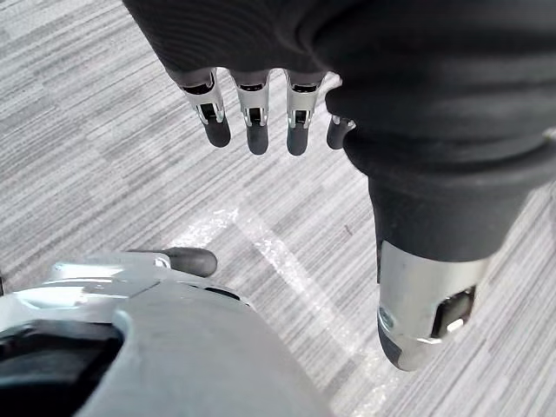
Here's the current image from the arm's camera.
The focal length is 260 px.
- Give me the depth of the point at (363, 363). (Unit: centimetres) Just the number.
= 61.8
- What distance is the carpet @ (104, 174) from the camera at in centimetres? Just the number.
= 51.5
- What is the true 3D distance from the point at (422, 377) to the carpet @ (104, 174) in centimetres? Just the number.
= 86.0
